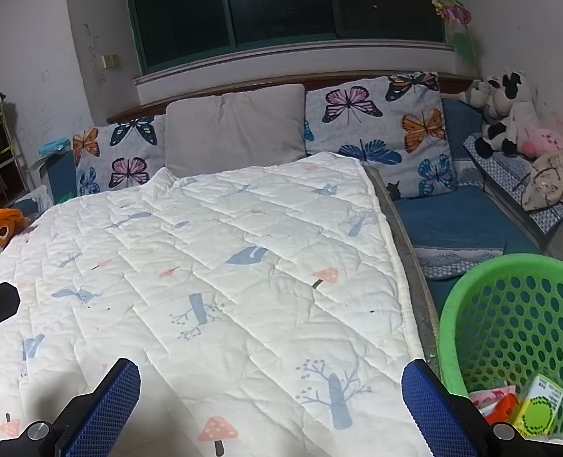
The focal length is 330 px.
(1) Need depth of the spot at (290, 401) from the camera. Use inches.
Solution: ~7.9 inches
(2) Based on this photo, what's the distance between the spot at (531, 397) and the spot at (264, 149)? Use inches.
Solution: ~43.6 inches
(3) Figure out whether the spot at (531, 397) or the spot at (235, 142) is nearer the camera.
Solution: the spot at (531, 397)
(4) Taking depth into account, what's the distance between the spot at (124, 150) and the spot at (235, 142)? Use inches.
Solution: ~19.3 inches
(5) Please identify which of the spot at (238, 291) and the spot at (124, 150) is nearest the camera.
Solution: the spot at (238, 291)
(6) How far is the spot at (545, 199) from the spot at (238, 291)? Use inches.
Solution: ~34.8 inches
